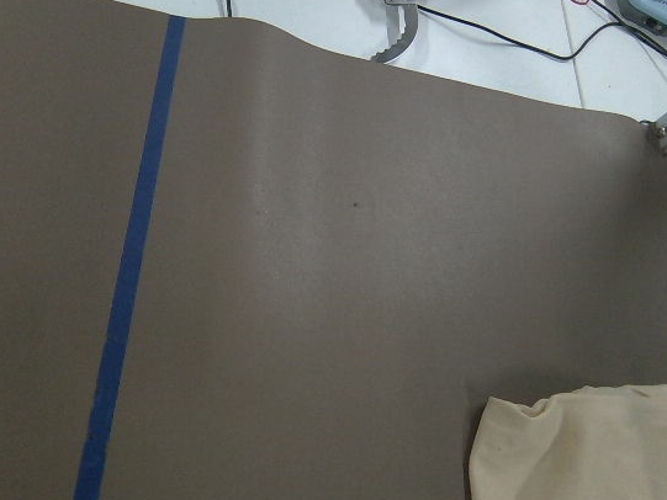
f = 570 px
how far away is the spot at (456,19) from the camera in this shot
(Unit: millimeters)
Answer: It's roughly 605mm from the lens.
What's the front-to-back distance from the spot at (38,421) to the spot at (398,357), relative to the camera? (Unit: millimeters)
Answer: My estimate is 61mm.
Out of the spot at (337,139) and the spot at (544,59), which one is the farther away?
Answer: That would be the spot at (544,59).
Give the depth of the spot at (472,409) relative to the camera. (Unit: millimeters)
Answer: Depth: 315mm.
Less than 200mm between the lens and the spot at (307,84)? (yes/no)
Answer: No
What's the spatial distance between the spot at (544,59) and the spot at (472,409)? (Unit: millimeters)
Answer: About 449mm, straight-line.
